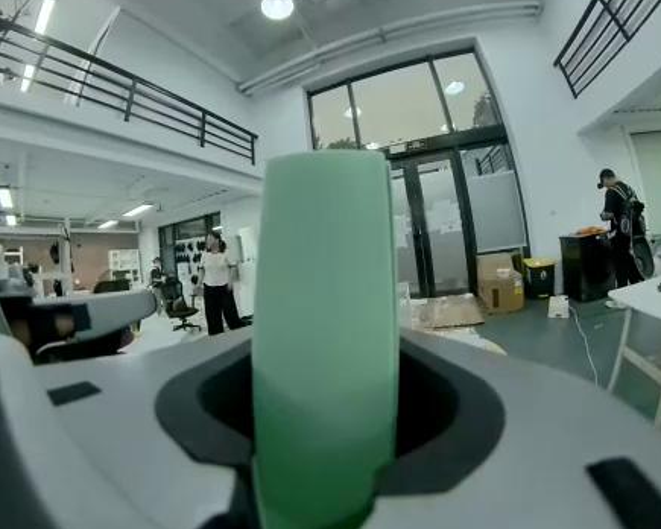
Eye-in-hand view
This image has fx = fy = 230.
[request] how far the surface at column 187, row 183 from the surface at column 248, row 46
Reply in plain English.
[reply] Just about 3.21 meters.
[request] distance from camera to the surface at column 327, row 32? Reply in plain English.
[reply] About 2.99 meters.
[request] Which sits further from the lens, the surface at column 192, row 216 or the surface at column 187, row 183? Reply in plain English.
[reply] The surface at column 192, row 216.
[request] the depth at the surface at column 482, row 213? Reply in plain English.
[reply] About 3.02 meters from the camera.
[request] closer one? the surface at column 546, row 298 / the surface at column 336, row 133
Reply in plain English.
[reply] The surface at column 546, row 298 sits closer.
